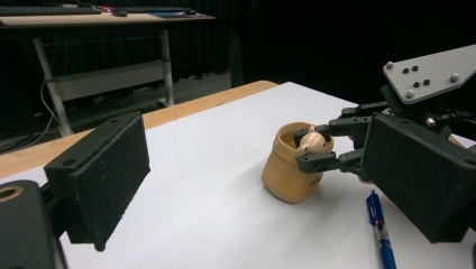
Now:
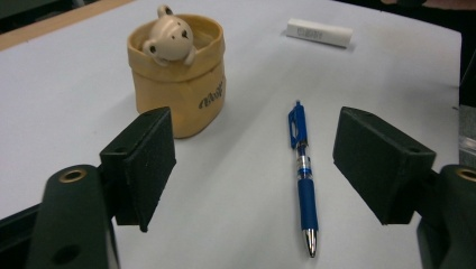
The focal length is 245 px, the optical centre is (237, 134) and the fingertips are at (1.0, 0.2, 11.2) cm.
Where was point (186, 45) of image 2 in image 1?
[322, 150]
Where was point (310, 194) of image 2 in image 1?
[392, 258]
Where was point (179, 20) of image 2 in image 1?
[321, 136]
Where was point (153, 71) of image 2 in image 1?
[294, 159]
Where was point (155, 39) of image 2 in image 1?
[308, 144]
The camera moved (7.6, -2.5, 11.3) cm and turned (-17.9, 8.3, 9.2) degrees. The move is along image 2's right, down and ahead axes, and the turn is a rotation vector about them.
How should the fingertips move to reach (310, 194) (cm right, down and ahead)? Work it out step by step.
Same point in image 1: (392, 258)
Lens distortion: small
Corrected for the turn = (392, 258) rotated by (17.9, -8.3, -9.2) degrees = (345, 148)
Disparity in y = 148 - 194 = -46 px
Pixels from centre = 148 - 134 = 14 px
Depth = (focal length * move down - pixels from centre * move ahead) / disparity = (245 * (-2.5) - 14 * 11.3) / (-46) = (-612.5 - 158.2) / (-46) = -770.7 / (-46) = 16.8 cm
Right of the camera = (x - centre x) * depth / focal length = (310 - 237) * 16.8 / 245 = 5.0 cm
Down from the camera = (y - centre y) * depth / focal length = (194 - 134) * 16.8 / 245 = 4.1 cm
Offset = (right, down, depth) - fingertips = (5.0, 4.1, 16.8) - (1.0, 0.2, 11.2) = (4.0, 3.9, 5.6) cm
If I closed now, would that point be between the fingertips? no
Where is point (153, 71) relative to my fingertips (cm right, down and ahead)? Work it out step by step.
Same point in image 1: (294, 159)
Lens distortion: small
Corrected for the turn = (294, 159) rotated by (17.9, -8.3, -9.2) degrees = (255, 75)
Disparity in x = 255 - 153 = 102 px
Pixels from centre = 255 - 237 = 18 px
Depth = (focal length * move right - pixels from centre * move ahead) / disparity = (245 * 7.6 - 18 * 11.3) / 102 = (1862 - 203.4) / 102 = 1658.6 / 102 = 16.3 cm
Right of the camera: about -5.7 cm
Down from the camera: about -4.3 cm
Offset = (right, down, depth) - fingertips = (-5.7, -4.3, 16.3) - (1.0, 0.2, 11.2) = (-6.7, -4.5, 5.1) cm
If I closed now, would that point be between the fingertips? no
